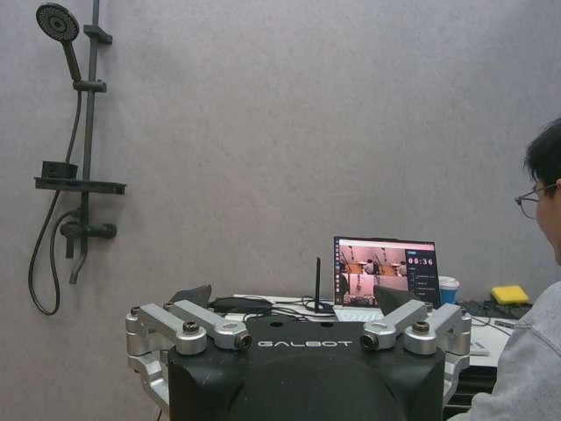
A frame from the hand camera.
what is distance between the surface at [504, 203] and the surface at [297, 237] Just about 81.1 cm.
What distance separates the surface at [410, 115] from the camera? It's about 129.6 cm away.
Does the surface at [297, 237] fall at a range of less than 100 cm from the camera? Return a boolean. false
